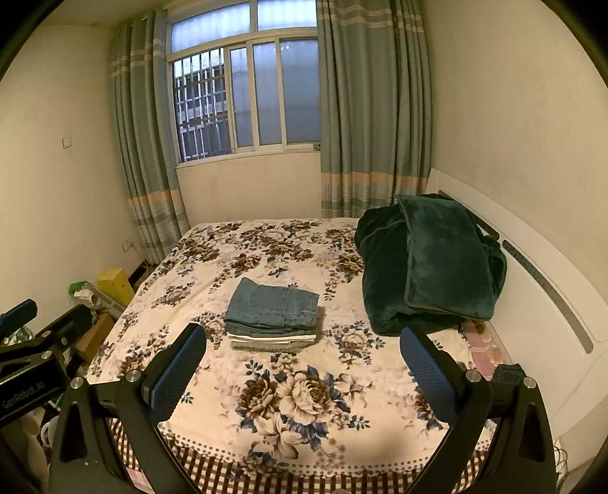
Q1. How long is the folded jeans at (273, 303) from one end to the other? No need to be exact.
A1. about 312 mm

